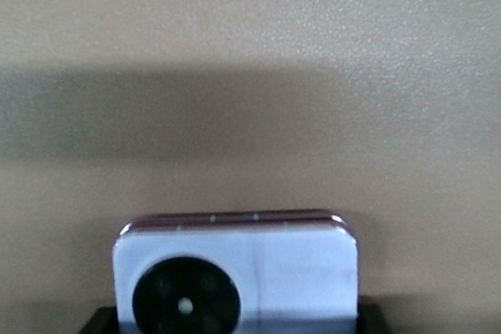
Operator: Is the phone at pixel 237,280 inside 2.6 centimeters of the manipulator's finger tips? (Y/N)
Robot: N
